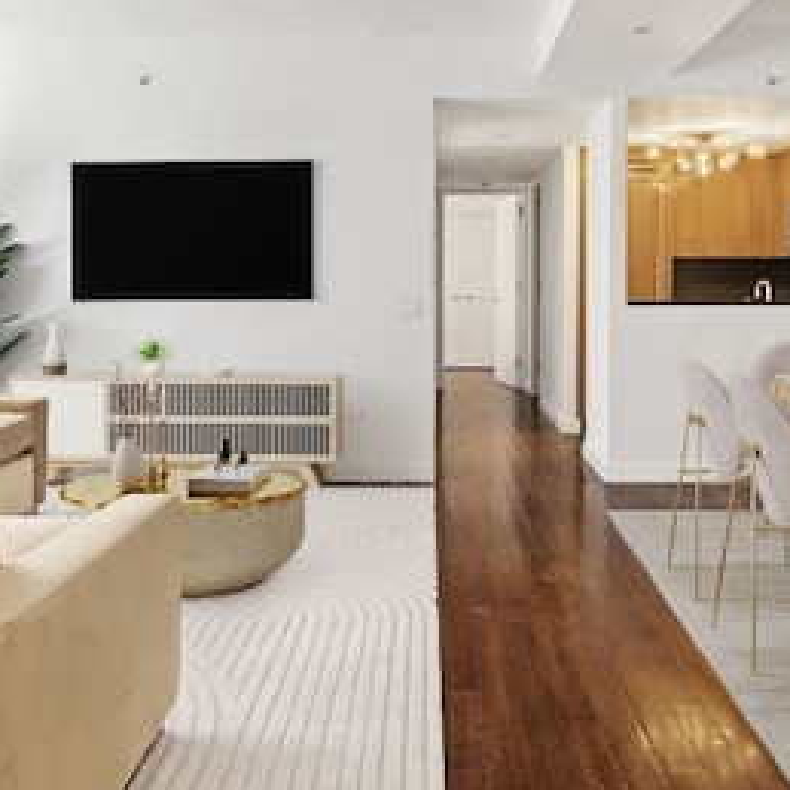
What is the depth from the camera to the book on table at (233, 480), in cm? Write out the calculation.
Edges: (185, 482), (268, 478)
Physical span across the line of sight ≈ 30.1 cm
Span in pixels = √((268 - 185)² + (482 - 478)²) = 83 px
Focal length ≈ 920 px
Depth = focal length × physical span / span in pixels = 920 × 30.1 / 83 = 333.6 cm
